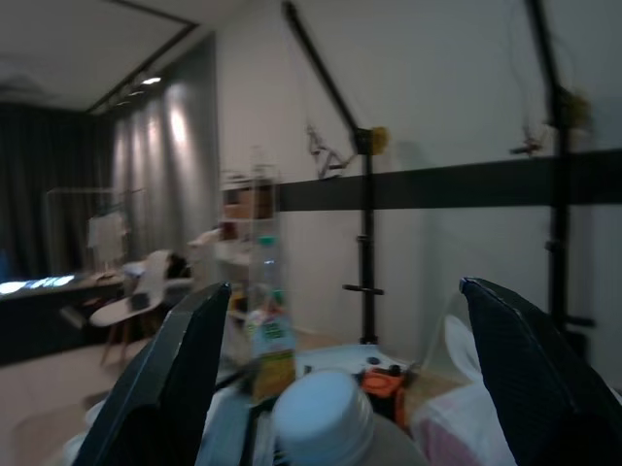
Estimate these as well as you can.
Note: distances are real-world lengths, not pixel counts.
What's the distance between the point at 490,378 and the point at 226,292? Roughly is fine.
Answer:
68 mm
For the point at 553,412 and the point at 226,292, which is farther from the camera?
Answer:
the point at 226,292
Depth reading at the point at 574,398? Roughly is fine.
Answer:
66 mm
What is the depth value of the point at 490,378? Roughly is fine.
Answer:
93 mm
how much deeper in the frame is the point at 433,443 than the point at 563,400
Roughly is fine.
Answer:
305 mm
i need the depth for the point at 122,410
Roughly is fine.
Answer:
64 mm
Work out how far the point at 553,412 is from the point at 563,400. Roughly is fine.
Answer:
3 mm
